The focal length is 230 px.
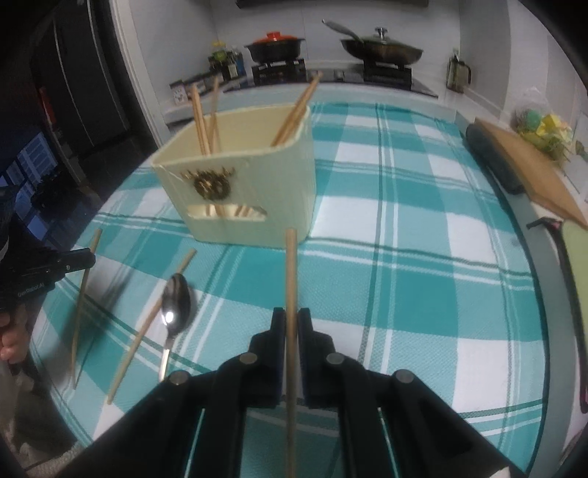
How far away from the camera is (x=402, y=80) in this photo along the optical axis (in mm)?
561

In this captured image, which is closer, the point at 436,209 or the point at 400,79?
the point at 436,209

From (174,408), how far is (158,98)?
0.998 metres

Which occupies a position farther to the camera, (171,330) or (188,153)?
(188,153)

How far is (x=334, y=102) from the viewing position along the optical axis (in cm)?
53.7

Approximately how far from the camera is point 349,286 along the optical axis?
22.0 centimetres

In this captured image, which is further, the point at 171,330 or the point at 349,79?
the point at 349,79

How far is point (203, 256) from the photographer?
0.878 feet

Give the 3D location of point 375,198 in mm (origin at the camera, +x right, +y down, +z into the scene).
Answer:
(119, -77, 291)

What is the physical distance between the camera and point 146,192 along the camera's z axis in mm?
397

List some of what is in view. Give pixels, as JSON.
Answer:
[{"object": "lidded wok", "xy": [382, 49]}, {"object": "red lid", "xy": [273, 37]}, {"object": "wooden board", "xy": [529, 172]}, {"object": "stove", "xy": [330, 75]}]

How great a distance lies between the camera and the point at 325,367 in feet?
0.240

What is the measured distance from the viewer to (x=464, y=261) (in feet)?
0.695

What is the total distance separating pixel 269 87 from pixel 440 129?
542mm

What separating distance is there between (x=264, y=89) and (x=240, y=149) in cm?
49.0

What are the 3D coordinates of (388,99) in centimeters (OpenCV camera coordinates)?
(27.8, -43.5, 47.7)

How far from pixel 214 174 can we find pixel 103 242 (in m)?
0.331

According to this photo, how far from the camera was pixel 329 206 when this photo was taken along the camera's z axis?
292 millimetres
